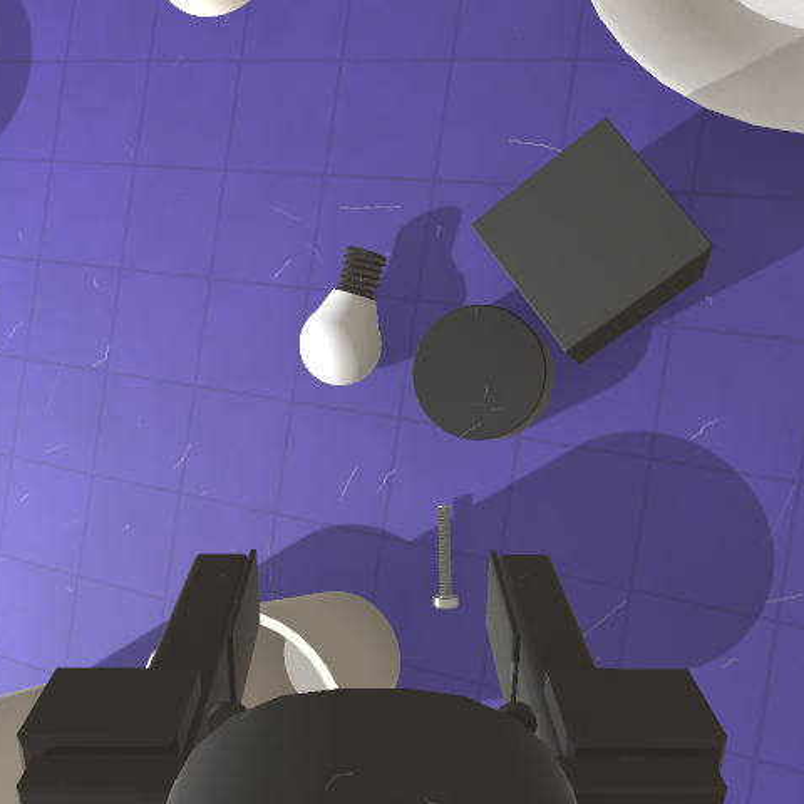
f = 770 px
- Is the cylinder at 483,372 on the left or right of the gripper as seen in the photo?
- Right.
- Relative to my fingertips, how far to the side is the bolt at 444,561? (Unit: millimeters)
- Right: 26mm.
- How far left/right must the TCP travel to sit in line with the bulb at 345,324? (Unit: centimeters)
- Left: 1.0cm.
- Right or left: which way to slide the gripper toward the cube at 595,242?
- Right.
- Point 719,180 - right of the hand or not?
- Yep.
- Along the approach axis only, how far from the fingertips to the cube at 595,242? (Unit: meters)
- 0.100m.
